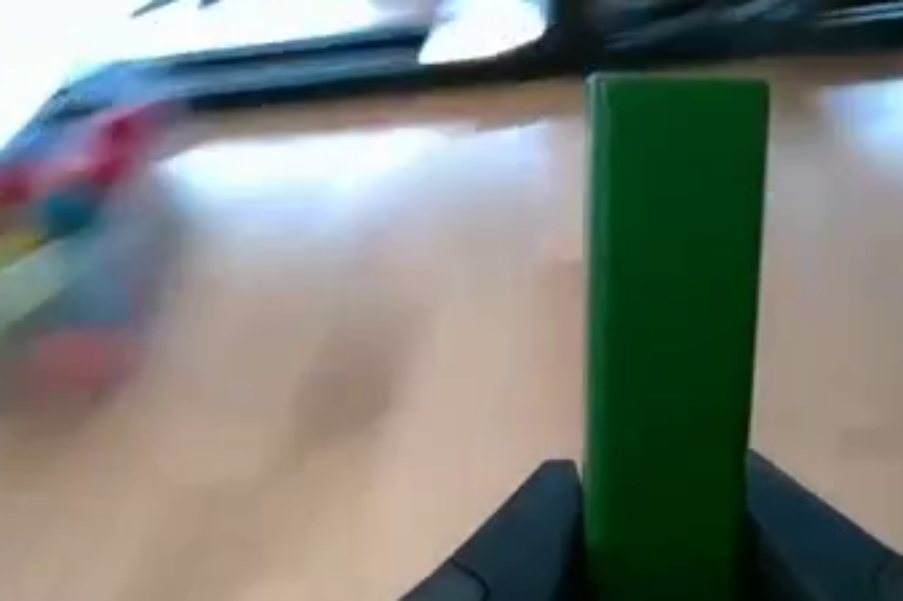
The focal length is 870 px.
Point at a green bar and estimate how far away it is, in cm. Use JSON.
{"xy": [674, 126], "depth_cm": 7.5}
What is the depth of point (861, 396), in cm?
33.6
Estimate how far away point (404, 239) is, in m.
0.453
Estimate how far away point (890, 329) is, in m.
0.359
